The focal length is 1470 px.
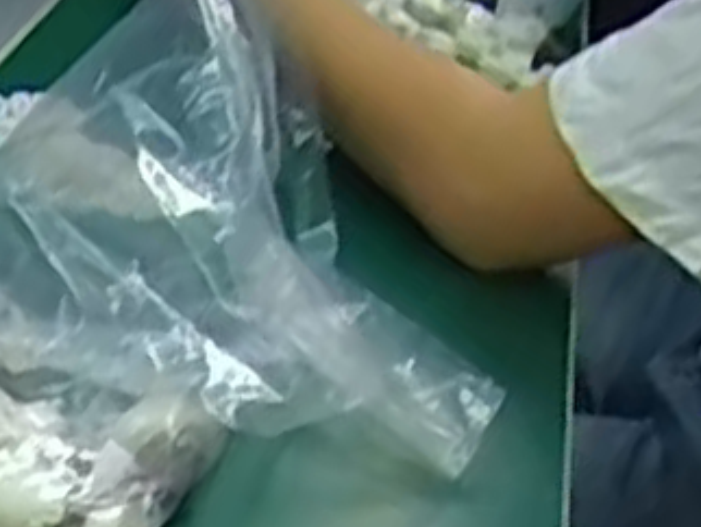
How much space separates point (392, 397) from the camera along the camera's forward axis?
59.6cm

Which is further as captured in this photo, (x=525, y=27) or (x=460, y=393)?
(x=525, y=27)

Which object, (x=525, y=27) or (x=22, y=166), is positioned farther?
(x=525, y=27)

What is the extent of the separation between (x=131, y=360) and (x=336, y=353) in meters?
0.106

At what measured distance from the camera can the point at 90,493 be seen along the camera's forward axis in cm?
50.1

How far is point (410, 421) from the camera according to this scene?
0.593 m

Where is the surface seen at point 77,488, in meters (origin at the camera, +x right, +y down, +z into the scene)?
(-0.094, 0.078, 0.501)

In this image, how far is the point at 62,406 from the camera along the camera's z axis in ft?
1.807

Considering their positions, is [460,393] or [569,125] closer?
[460,393]

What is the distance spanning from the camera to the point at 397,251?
0.712m

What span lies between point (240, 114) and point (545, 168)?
0.561ft

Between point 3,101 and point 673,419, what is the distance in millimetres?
434

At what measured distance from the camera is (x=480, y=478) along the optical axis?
594mm

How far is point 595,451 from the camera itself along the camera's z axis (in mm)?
899

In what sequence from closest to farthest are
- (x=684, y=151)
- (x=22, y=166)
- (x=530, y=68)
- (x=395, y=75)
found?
(x=22, y=166)
(x=684, y=151)
(x=395, y=75)
(x=530, y=68)

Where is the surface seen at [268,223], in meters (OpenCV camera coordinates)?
(-0.033, -0.016, 0.590)

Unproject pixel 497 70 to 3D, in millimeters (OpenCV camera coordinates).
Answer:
(89, -118, 907)

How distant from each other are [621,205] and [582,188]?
0.064 ft

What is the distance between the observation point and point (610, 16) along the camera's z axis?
104.0cm

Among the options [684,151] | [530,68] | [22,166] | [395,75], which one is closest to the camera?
[22,166]

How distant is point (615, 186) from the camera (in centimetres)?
66.3

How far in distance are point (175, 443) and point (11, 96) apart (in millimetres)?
323

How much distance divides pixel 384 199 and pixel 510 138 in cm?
8.5
